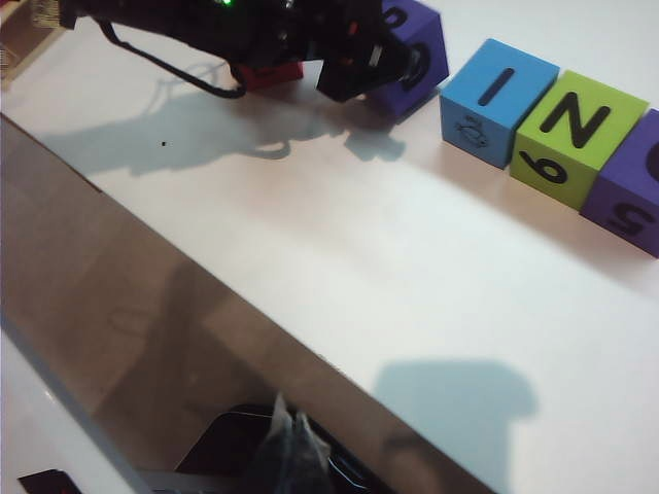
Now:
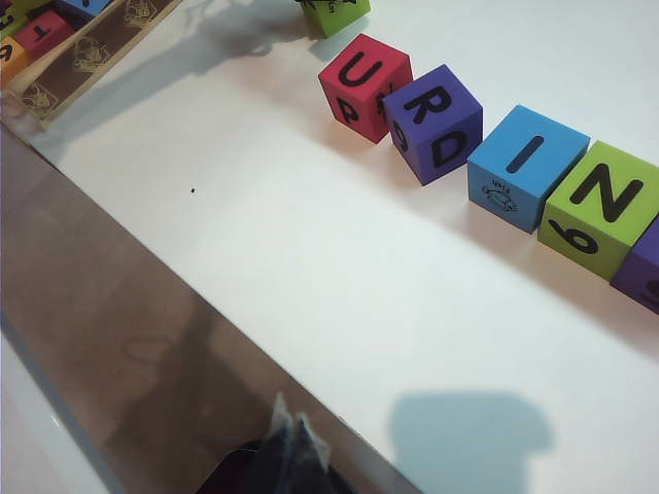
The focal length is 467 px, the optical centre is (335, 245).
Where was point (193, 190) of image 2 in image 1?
[163, 144]
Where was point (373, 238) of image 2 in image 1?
[348, 182]
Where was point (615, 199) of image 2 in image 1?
[583, 125]
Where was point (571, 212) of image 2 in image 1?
[541, 140]
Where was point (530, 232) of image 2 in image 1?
[502, 167]
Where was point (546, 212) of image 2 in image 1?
[516, 144]
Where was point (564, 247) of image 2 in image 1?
[535, 180]
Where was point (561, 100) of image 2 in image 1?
[532, 36]
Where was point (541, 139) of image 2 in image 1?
[511, 71]
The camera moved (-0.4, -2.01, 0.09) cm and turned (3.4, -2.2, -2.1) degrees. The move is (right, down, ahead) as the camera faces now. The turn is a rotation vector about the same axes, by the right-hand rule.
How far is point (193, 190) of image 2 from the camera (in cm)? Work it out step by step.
In image 1: (163, 144)
Lens distortion: small
Corrected for the turn = (163, 144) rotated by (-3.4, 2.2, 2.1) degrees = (188, 168)
Disparity in y = 168 - 190 = -22 px
Pixels from centre = 168 - 245 = -77 px
Depth = (focal length * move down - pixels from centre * move ahead) / disparity = (467 * (-2.01) - (-77) * 0.09) / (-22) = (-938.67 - (-6.93)) / (-22) = -931.74 / (-22) = 42.4 cm
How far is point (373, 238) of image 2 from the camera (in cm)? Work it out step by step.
In image 1: (348, 182)
Lens distortion: small
Corrected for the turn = (348, 182) rotated by (-3.4, 2.2, 2.1) degrees = (368, 211)
Disparity in y = 211 - 238 = -27 px
Pixels from centre = 211 - 245 = -34 px
Depth = (focal length * move down - pixels from centre * move ahead) / disparity = (467 * (-2.01) - (-34) * 0.09) / (-27) = (-938.67 - (-3.06)) / (-27) = -935.61 / (-27) = 34.7 cm
